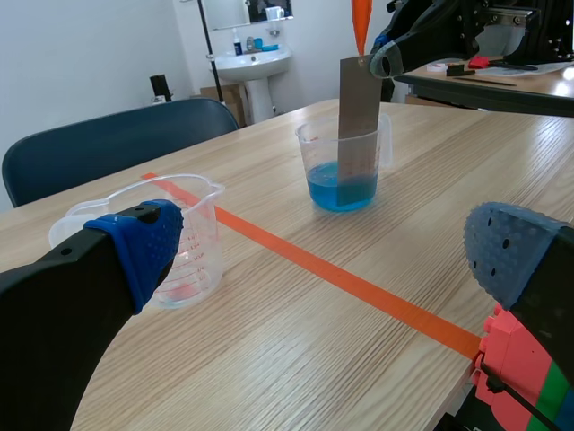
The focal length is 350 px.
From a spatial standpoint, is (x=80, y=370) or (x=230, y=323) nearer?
(x=80, y=370)

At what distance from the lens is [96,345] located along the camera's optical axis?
77 mm

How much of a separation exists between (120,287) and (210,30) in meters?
2.737

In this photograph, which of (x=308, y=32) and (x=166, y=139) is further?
(x=308, y=32)

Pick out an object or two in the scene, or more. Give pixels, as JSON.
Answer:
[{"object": "clear plastic beaker", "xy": [315, 148]}]

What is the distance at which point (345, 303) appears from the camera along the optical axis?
0.270m

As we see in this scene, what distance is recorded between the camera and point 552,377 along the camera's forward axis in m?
0.173

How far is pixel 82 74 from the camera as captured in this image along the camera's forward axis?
206.2 centimetres

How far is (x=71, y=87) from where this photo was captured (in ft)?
6.665

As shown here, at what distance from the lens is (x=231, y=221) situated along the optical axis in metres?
0.406

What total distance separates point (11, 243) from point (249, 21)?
240.4 centimetres

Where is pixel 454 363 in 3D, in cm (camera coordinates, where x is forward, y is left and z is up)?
(21.4, -10.0, -8.6)

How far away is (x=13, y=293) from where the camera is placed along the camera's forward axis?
2.21 inches

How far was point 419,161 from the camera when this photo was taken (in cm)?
49.4

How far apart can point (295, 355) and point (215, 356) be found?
2.17 inches

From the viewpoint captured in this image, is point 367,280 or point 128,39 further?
point 128,39

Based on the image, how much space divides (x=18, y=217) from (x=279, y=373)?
0.468 meters

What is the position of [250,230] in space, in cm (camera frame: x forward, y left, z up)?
(38.4, 4.3, -0.9)
